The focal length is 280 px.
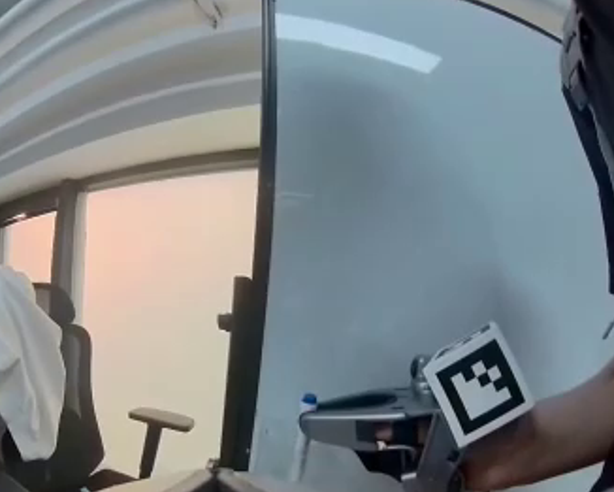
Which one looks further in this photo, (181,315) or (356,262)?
(181,315)

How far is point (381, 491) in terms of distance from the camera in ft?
0.96

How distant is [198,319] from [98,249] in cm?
67.9

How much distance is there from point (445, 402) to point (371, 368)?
0.486ft

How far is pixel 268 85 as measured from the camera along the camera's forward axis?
1.309 feet

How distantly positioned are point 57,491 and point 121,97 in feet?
4.95

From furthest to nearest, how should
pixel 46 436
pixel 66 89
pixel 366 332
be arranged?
1. pixel 66 89
2. pixel 46 436
3. pixel 366 332

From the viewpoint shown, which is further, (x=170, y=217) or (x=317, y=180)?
(x=170, y=217)

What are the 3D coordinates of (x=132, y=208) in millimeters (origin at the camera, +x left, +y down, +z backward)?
(827, -232, -1261)

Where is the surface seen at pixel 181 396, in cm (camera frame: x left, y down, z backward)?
(53.8, 66.7, -106.2)

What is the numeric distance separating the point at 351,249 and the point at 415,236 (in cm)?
8.4

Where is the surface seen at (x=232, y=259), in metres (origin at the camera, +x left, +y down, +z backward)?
(0.310, 0.049, -1.202)

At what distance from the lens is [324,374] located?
329mm

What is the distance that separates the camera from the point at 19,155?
3.336 feet

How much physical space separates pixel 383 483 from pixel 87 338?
3.236ft

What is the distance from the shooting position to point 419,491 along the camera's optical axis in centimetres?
19.6

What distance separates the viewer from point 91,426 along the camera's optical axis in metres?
0.63

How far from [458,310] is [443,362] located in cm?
17.6

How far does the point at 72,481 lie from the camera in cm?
47.4

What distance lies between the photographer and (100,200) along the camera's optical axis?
1.28 metres

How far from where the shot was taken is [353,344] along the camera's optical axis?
1.117 feet

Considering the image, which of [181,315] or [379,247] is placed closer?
[379,247]

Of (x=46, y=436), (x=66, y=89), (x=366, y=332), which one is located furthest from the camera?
(x=66, y=89)
